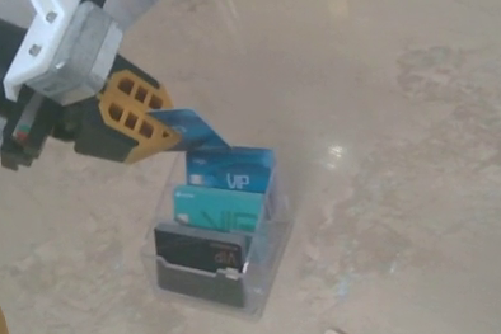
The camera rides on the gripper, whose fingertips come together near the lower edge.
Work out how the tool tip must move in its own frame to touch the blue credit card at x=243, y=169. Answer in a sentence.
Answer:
Move the gripper 0.012 m left, 0.136 m down and 0.302 m forward.
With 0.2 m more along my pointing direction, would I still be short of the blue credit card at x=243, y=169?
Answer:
Yes.
